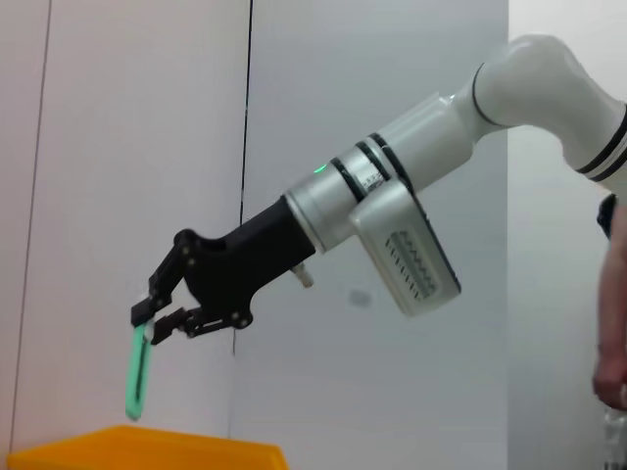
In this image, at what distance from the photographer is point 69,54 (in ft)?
2.01

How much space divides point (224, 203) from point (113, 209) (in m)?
0.25

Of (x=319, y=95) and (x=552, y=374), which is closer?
(x=319, y=95)

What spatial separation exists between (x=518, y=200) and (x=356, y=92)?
1781 millimetres

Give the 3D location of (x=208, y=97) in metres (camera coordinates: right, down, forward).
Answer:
(-0.142, -0.201, 0.859)

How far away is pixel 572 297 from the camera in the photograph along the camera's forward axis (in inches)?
93.72

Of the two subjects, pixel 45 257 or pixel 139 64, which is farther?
pixel 139 64

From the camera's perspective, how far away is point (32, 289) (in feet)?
1.87

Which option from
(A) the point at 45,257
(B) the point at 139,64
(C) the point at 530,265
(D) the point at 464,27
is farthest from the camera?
(C) the point at 530,265

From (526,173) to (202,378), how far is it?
203.1cm

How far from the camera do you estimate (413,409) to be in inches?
32.59

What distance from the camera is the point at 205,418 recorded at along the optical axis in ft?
2.81

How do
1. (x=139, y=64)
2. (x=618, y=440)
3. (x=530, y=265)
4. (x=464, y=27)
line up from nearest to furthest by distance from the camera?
1. (x=139, y=64)
2. (x=464, y=27)
3. (x=618, y=440)
4. (x=530, y=265)

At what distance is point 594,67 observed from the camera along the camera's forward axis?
2.66 m

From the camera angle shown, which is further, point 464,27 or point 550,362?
point 550,362

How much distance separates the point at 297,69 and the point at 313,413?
0.53 meters

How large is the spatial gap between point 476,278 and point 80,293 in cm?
50.7

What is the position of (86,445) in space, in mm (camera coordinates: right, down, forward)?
(-207, 196, 567)

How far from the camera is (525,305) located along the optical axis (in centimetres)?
243.8

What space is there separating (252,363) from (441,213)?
0.36 meters

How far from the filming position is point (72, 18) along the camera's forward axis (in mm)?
618

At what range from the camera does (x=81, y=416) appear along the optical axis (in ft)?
2.07

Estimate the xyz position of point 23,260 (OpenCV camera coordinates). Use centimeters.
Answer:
(-26.4, 2.2, 56.0)
